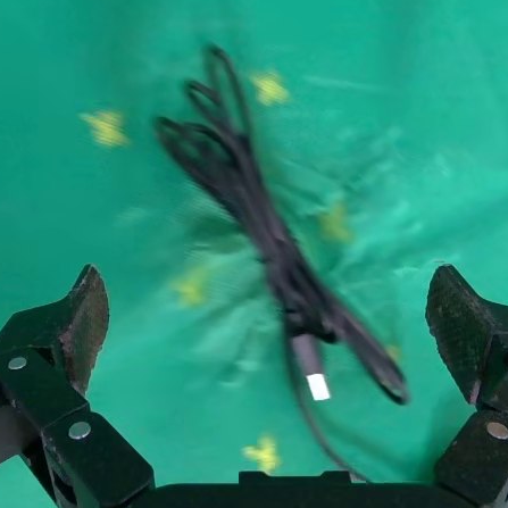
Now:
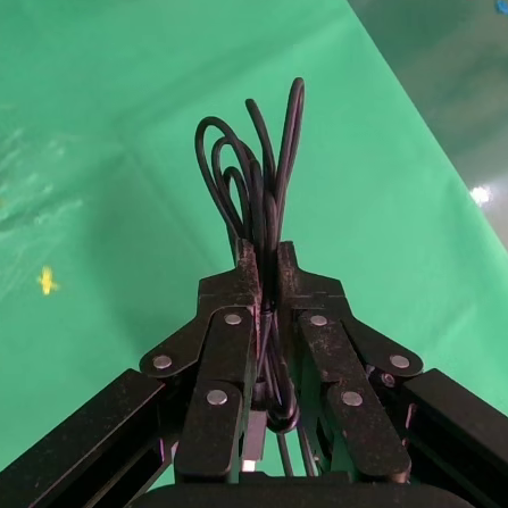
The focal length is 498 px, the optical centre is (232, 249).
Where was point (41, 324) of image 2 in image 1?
[370, 429]
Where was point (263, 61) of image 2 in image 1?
out of view
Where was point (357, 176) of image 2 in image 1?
out of view
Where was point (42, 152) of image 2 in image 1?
[419, 169]
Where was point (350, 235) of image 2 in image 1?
out of view
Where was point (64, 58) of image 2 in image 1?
[471, 25]
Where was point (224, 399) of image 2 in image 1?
on the gripper
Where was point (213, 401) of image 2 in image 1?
on the gripper
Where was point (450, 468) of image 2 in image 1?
on the gripper
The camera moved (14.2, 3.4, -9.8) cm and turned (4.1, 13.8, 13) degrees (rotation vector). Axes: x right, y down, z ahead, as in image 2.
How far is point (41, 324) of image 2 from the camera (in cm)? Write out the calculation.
Match in image 1: (370, 429)
Lens distortion: small
Corrected for the turn = (370, 429) rotated by (-4.1, -13.8, -13) degrees = (289, 439)
Parallax in x = 289 - 41 = 248 px
Pixels from centre = 289 - 232 = 57 px
Depth = (focal length · move right - pixels from centre · move ahead) / parallax = (498 · 14.2 - 57 · (-9.8)) / 248 = (7071.6 - (-558.6)) / 248 = 7630.2 / 248 = 30.8 cm
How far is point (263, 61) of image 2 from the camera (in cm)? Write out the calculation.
Match in image 1: out of view, so can't triangulate
Depth by eye ≈ 39.8 cm
